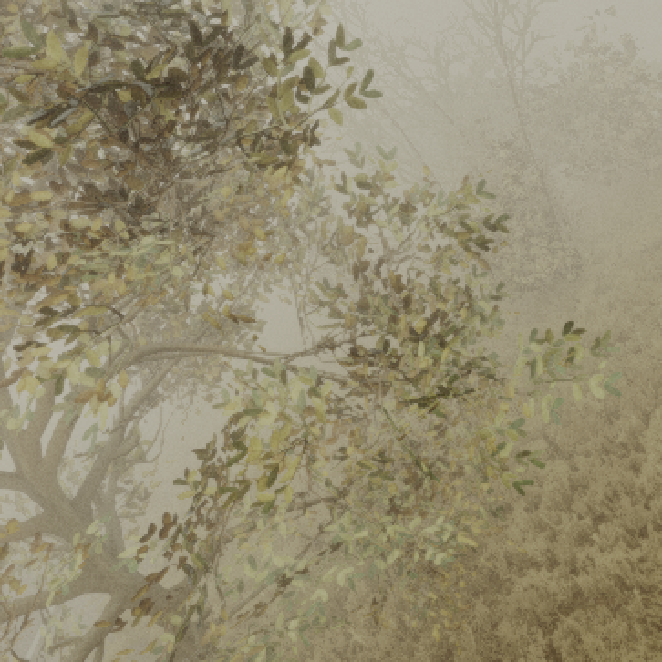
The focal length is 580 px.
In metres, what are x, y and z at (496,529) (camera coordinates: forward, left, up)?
(6.84, -1.86, -2.13)

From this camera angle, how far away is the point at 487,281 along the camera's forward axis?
13.0m

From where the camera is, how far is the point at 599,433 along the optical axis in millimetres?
9252

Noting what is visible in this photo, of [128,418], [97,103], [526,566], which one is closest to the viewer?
[97,103]

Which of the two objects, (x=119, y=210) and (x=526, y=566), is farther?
(x=526, y=566)

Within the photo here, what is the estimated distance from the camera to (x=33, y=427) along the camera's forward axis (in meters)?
6.98

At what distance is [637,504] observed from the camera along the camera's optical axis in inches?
316

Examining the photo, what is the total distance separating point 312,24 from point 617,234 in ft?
46.7

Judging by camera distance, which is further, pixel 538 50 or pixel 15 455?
pixel 538 50

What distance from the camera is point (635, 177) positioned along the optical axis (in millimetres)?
17606

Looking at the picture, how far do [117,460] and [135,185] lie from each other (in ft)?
17.9

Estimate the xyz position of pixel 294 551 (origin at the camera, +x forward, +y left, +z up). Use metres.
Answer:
(11.82, 0.64, -3.98)

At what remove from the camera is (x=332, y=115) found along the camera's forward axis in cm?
334

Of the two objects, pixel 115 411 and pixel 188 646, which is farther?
pixel 115 411

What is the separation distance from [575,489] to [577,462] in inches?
16.6

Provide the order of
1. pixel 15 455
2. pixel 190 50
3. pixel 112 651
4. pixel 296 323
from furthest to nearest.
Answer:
1. pixel 296 323
2. pixel 112 651
3. pixel 15 455
4. pixel 190 50

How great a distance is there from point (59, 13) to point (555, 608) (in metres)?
8.29

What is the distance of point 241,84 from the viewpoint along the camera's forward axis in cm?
324

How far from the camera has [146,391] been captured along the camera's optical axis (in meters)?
8.22

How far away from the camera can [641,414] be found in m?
9.40

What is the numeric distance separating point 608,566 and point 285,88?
6.88 metres
